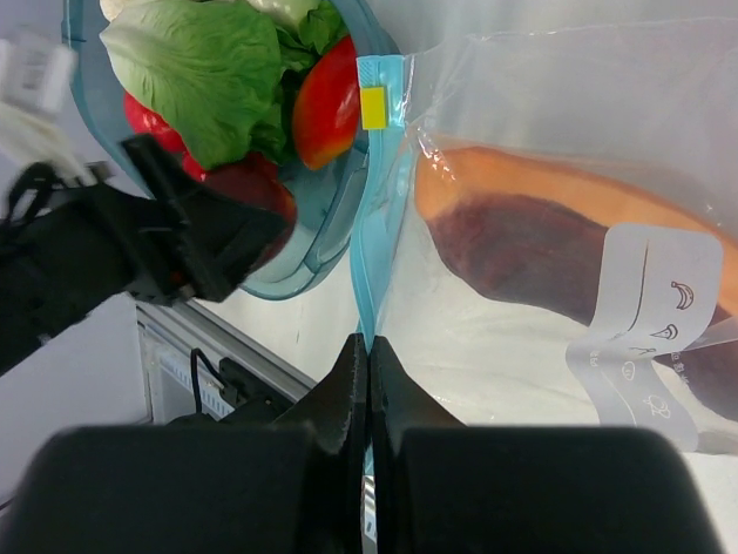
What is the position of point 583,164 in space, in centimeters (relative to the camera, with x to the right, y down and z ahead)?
(14.1, -7.4, 30.0)

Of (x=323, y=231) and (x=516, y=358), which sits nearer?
(x=323, y=231)

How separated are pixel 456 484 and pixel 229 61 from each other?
352 millimetres

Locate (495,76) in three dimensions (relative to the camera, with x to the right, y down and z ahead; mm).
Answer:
(86, -135, 310)

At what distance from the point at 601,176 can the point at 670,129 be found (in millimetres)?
45

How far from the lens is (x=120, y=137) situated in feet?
1.526

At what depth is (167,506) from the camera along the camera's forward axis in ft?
0.100

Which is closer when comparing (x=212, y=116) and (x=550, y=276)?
(x=550, y=276)

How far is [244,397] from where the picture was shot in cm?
59.0

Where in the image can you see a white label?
(657, 302)

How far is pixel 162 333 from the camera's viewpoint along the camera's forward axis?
69.4 centimetres

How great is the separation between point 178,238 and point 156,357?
0.548m

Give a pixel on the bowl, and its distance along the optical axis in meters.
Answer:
[334,231], 0.328 meters

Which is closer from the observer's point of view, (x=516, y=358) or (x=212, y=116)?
(x=212, y=116)

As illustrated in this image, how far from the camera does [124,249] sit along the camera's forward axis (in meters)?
0.248

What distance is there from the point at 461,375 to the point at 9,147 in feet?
1.129

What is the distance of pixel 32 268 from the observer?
0.220 metres

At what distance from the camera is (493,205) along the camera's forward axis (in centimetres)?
31.6

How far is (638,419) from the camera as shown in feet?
1.049
